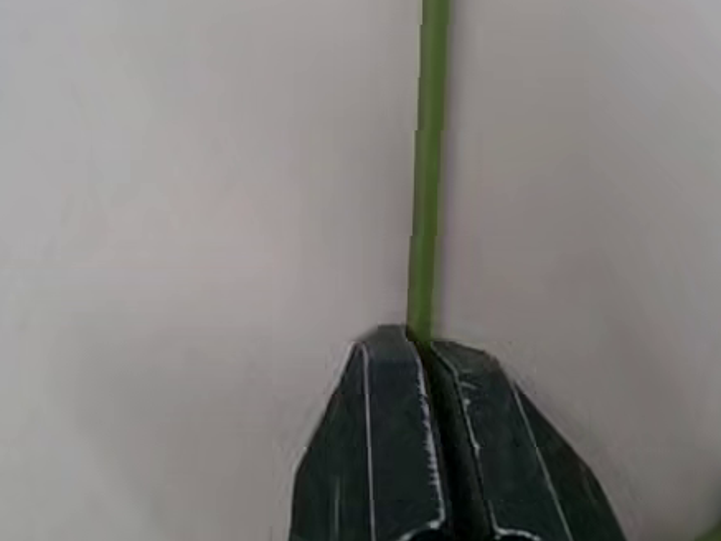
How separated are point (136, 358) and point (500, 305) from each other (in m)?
0.057

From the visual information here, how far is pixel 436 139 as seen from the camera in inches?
3.94

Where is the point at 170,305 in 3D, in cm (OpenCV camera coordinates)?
(-3.0, 0.6, 10.3)

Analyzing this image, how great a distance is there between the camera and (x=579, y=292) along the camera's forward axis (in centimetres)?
9.9

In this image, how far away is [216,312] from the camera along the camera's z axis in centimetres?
10.3

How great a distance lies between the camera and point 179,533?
0.324 feet

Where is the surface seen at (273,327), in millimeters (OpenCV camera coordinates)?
(-14, 9, 103)

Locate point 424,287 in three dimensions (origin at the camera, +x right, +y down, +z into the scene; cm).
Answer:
(1.0, 0.3, 9.9)

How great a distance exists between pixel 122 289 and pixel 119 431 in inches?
0.88

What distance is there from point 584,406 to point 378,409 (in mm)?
41

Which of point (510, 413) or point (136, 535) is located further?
point (136, 535)

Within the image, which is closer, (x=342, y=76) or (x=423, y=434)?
(x=423, y=434)

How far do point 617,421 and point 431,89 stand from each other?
0.057 m

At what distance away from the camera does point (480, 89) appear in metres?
0.101

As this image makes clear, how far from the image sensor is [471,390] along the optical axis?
0.073m

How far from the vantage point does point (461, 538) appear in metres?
0.061

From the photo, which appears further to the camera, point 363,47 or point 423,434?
point 363,47

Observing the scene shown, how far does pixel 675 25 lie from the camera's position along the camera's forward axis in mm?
104

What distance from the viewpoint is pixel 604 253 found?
0.100 metres
